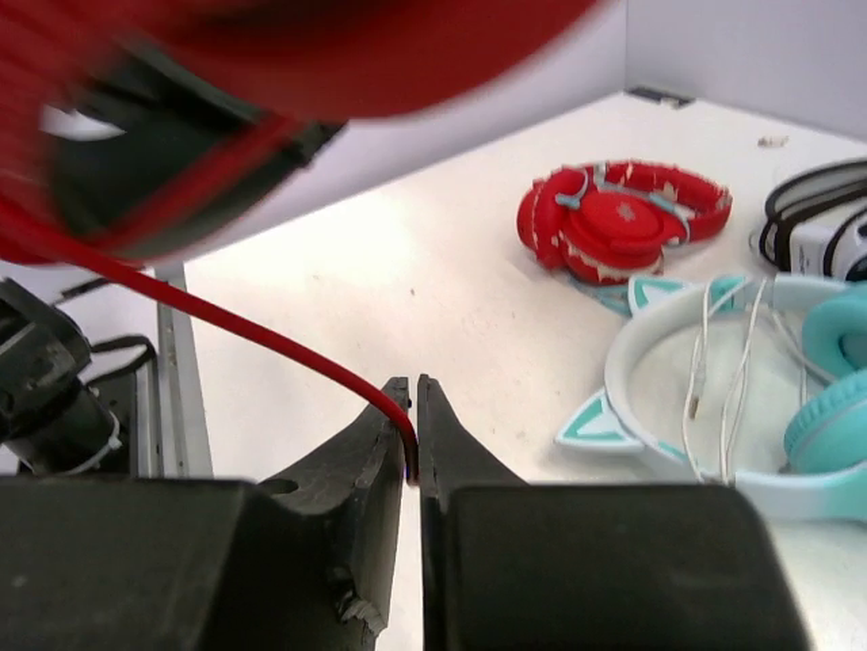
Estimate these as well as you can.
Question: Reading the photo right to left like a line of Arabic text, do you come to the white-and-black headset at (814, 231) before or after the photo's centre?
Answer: before

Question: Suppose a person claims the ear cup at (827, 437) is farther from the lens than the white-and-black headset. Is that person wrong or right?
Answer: wrong

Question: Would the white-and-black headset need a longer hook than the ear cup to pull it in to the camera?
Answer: yes

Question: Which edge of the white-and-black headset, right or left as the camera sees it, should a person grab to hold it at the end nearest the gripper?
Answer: left

